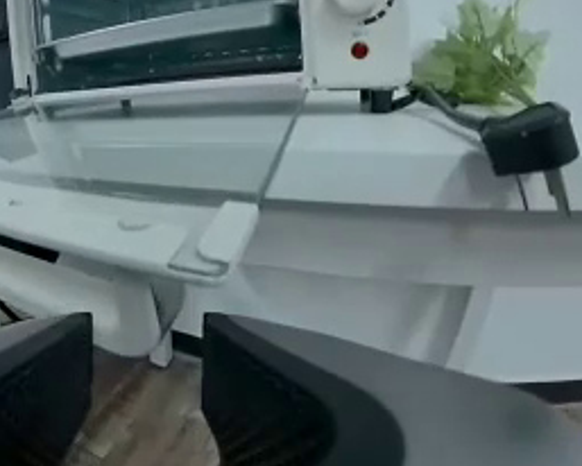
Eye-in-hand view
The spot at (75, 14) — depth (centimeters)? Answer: approximately 32.9 cm
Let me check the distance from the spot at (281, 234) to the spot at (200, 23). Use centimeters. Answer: approximately 21.4 cm
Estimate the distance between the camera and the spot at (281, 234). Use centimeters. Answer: approximately 17.3 cm
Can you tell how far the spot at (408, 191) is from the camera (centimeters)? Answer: approximately 14.3 cm
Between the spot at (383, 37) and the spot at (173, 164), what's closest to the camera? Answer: the spot at (173, 164)
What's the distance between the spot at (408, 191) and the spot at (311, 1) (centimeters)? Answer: approximately 17.4 cm
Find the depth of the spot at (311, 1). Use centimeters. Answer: approximately 22.5 cm
